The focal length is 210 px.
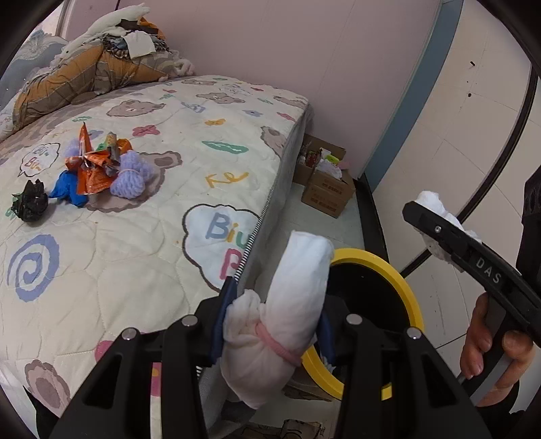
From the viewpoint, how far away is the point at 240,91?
1.00 metres

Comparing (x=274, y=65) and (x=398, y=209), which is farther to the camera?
(x=274, y=65)

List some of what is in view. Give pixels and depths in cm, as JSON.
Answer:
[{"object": "banded white wad", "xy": [280, 303], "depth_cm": 8.2}, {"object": "bed", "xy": [142, 256], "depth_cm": 21.0}]

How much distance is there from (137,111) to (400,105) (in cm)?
167.1

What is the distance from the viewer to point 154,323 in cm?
16.9

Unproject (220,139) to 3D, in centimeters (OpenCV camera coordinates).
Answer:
(-12.4, -22.2, 46.6)

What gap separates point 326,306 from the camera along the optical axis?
0.09 m

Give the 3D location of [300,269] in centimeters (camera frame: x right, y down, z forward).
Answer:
(1.2, 1.6, 8.5)

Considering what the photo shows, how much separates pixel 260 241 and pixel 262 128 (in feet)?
1.31

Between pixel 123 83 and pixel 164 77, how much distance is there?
1.078ft

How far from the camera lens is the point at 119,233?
21.7cm

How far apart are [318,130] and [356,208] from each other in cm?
70.5

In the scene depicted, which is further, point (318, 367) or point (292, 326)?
point (318, 367)

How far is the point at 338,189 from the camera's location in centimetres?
124.2

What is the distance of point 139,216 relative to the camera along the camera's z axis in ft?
0.81

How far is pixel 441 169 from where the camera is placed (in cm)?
67.8

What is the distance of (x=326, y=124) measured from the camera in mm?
1483

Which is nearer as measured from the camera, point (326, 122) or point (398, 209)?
point (398, 209)
